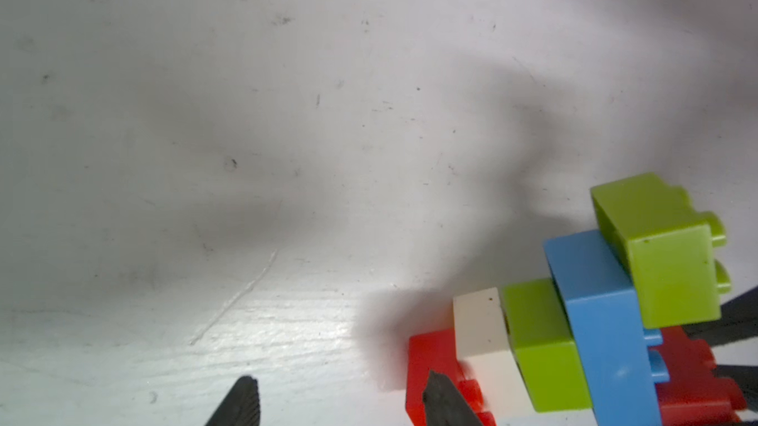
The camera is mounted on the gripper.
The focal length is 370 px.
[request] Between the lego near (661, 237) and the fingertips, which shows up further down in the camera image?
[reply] The fingertips.
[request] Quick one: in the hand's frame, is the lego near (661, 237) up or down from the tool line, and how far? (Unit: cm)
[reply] Up 2.8 centimetres.
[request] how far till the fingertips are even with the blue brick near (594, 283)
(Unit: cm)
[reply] Approx. 2.7 centimetres.
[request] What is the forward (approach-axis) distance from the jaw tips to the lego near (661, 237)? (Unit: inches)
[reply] Approx. 1.0 inches.
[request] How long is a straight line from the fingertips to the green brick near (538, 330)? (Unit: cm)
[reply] Approx. 7.1 centimetres.
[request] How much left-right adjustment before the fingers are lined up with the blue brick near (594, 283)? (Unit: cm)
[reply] Right 7.6 centimetres.
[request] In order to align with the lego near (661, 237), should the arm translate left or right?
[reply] Right.
